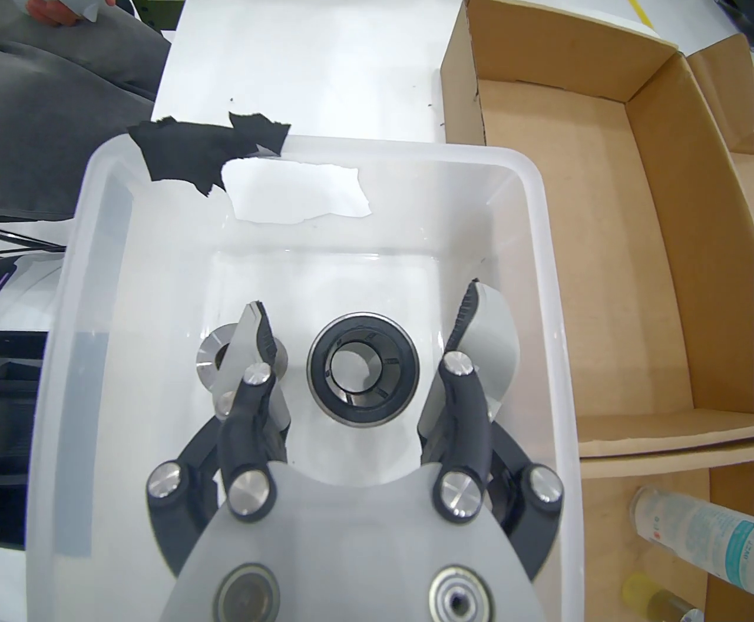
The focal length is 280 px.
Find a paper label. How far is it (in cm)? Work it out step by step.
Pixel: (294, 191)
Edge pixels: (225, 191), (362, 191)
Apparent span = 362 - 225 = 137 px
Physical span ≈ 7.1 cm
Distance from the camera = focal length * physical span / apparent span = 280 * 7.1 / 137 = 14.5 cm
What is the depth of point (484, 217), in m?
0.15
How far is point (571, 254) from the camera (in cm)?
22.3
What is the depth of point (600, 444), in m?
0.13
